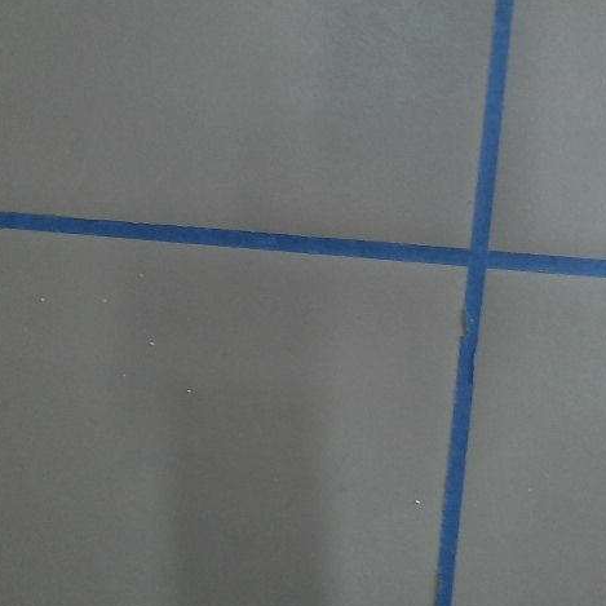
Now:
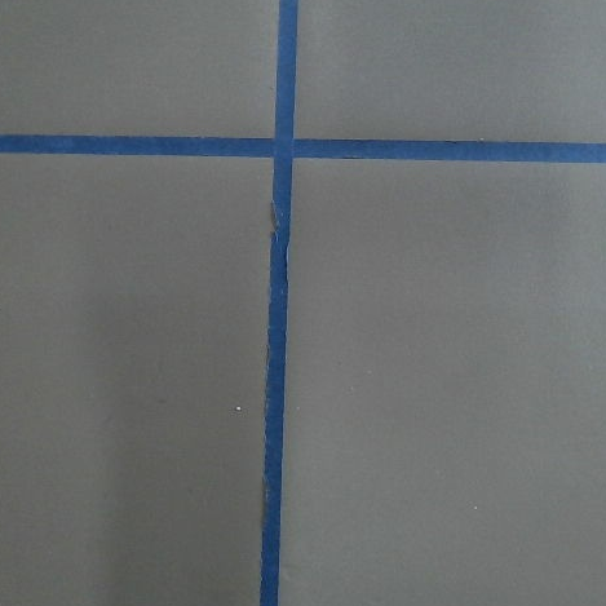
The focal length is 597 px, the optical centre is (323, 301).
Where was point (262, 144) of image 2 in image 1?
[458, 253]
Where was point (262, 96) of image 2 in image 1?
[460, 208]
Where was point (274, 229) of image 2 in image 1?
[463, 334]
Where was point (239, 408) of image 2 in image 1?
[418, 502]
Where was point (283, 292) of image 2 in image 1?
[468, 394]
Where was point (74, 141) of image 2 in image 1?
[276, 238]
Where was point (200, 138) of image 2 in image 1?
[398, 244]
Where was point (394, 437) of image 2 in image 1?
[567, 539]
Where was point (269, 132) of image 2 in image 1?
[465, 243]
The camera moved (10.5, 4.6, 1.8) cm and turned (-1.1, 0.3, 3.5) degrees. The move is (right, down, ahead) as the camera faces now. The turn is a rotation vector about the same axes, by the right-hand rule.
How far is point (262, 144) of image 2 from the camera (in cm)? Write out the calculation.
Same point in image 1: (458, 253)
Lens distortion: small
Corrected for the turn = (458, 253) rotated by (1.1, -0.3, -3.5) degrees = (451, 233)
Shift in x = 451 - 262 = 189 px
Pixels from centre = 451 - 323 = 128 px
Depth = (focal length · move right - pixels from centre · move ahead) / shift = (597 · 10.5 - 128 · 1.8) / 189 = (6268.5 - 230.4) / 189 = 6038.1 / 189 = 31.9 cm
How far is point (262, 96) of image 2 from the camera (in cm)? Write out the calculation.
Same point in image 1: (460, 208)
Lens distortion: small
Corrected for the turn = (460, 208) rotated by (1.1, -0.3, -3.5) degrees = (451, 188)
Shift in x = 451 - 262 = 189 px
Pixels from centre = 451 - 323 = 128 px
Depth = (focal length · move right - pixels from centre · move ahead) / shift = (597 · 10.5 - 128 · 1.8) / 189 = (6268.5 - 230.4) / 189 = 6038.1 / 189 = 31.9 cm
